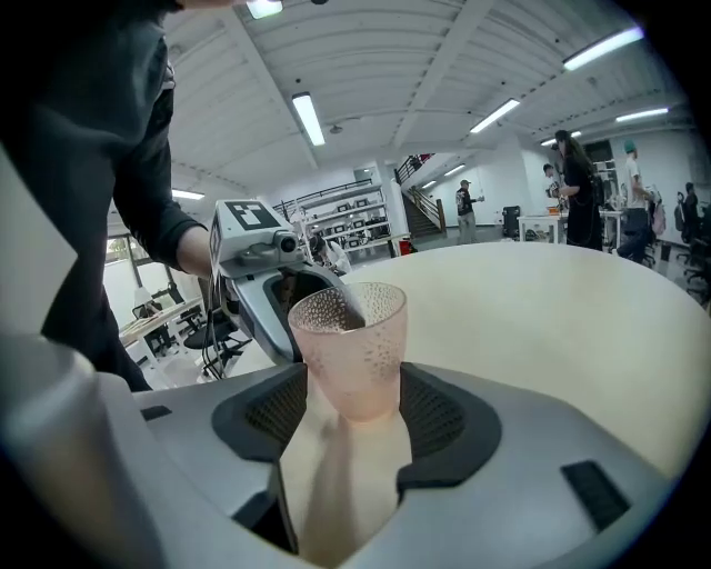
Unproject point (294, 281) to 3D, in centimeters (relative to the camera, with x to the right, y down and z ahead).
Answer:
(-6.7, 0.2, 19.1)

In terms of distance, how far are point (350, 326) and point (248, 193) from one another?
512.5 cm

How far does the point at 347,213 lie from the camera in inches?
145.07

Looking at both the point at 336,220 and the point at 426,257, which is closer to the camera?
the point at 426,257

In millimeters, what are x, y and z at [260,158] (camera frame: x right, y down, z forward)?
(-1840, -2455, 2686)

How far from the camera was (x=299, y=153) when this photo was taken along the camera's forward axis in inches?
118.34

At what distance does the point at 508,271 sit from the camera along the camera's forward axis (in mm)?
323

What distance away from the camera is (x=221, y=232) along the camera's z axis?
13.3 centimetres

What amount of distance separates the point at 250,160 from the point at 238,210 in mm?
3865

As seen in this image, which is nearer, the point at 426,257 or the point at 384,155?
the point at 426,257

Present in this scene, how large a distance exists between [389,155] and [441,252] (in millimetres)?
4199

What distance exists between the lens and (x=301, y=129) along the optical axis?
2.08 metres

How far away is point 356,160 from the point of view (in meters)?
3.66

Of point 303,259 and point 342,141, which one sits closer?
point 303,259

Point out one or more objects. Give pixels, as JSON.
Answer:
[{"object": "cup", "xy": [351, 347]}]

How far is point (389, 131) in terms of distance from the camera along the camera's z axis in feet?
9.37

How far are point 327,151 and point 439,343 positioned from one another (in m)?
4.38

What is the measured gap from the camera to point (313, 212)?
3.87 m
